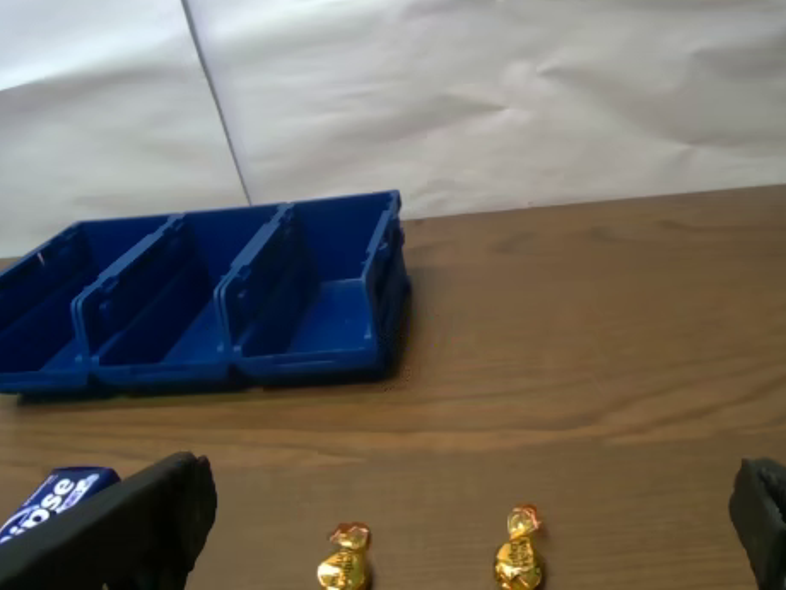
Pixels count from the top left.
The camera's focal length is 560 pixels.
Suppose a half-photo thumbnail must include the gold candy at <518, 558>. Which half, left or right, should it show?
right

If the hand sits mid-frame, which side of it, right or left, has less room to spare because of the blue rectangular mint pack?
left

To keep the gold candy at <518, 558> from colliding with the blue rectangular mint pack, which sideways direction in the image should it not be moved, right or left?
left

